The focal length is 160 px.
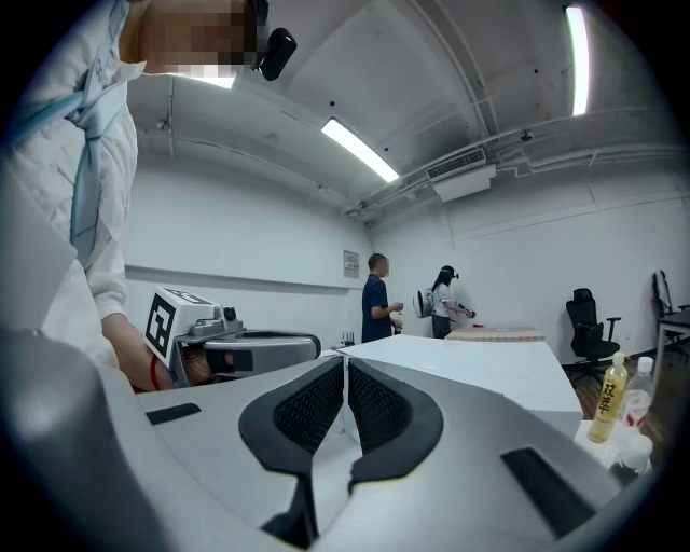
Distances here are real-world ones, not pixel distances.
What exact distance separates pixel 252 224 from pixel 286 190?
85.2cm

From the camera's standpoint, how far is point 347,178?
2.579m

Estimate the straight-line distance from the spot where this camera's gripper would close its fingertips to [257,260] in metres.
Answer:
2.289

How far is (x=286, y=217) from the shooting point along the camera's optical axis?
238.4cm

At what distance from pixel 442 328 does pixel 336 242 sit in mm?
2255

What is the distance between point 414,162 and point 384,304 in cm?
243.7

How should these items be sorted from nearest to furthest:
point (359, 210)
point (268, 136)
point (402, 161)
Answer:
1. point (268, 136)
2. point (402, 161)
3. point (359, 210)

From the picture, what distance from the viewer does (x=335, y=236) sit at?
3.023 m

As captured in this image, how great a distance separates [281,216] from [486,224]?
323.3 centimetres

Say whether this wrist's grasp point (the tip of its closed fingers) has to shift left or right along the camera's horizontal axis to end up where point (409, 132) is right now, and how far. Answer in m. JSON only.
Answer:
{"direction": "right", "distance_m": 0.860}

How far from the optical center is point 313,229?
8.857 ft

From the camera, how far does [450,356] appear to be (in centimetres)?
27.6

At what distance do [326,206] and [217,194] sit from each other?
182.8 centimetres

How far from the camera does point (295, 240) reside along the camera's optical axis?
2.462 meters

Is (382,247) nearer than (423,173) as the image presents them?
No

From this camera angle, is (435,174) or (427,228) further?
(427,228)

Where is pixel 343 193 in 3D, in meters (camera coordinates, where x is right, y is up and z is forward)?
(-0.057, 1.445, 2.688)

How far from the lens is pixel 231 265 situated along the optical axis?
5.920 feet

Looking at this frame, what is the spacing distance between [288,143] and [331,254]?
6.197 ft

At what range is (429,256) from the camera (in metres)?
2.746

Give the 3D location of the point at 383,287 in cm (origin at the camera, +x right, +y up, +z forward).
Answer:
(32.9, -10.6, 144.2)

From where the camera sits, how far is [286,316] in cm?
228.3

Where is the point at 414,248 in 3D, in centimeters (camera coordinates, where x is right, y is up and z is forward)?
(130.0, 51.9, 296.8)

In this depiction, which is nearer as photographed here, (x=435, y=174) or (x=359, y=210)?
(x=435, y=174)

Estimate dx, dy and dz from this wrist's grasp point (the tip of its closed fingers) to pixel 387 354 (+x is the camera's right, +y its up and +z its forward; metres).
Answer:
(0.097, -0.120, 0.227)

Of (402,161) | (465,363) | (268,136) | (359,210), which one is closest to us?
(465,363)

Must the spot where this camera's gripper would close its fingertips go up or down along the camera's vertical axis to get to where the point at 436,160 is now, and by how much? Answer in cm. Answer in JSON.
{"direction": "up", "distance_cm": 156.3}
